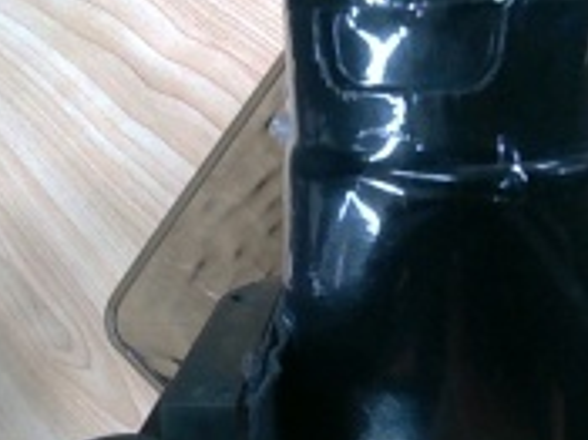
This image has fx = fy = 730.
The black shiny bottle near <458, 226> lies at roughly 7.1 cm from the camera.
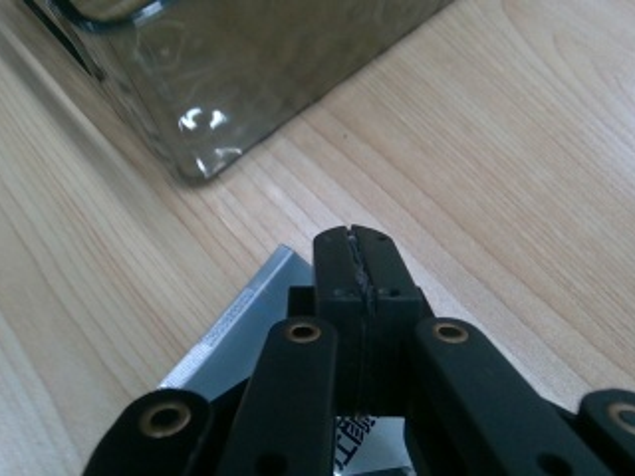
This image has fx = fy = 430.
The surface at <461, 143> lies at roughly 17.1 cm from the camera.
